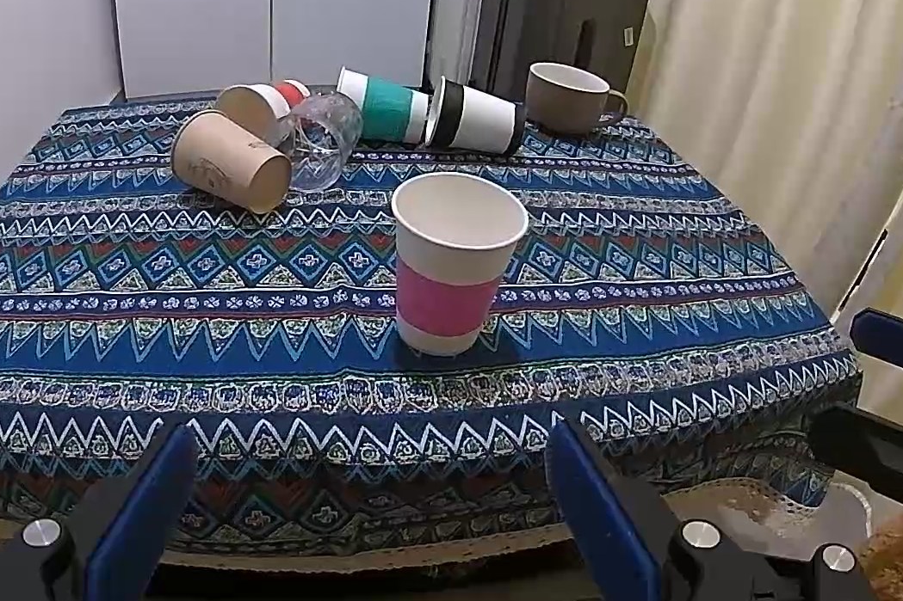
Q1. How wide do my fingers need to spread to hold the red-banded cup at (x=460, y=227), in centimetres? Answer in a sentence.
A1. A grasp on the red-banded cup at (x=460, y=227) requires a jaw opening of about 6.0cm.

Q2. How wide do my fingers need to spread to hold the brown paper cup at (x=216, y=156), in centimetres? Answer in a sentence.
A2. A grasp on the brown paper cup at (x=216, y=156) requires a jaw opening of about 5.6cm.

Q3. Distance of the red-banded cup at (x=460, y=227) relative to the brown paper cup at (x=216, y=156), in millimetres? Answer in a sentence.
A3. The red-banded cup at (x=460, y=227) lies at a distance from the brown paper cup at (x=216, y=156) of about 211mm.

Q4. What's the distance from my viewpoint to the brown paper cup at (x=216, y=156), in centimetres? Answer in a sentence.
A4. The brown paper cup at (x=216, y=156) is at a depth of 39.4cm.

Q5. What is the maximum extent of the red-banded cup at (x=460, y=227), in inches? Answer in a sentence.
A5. The longest side of the red-banded cup at (x=460, y=227) is approximately 4.1in.

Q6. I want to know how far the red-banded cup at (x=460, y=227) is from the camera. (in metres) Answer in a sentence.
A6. The red-banded cup at (x=460, y=227) has a depth from the camera of 0.293m.

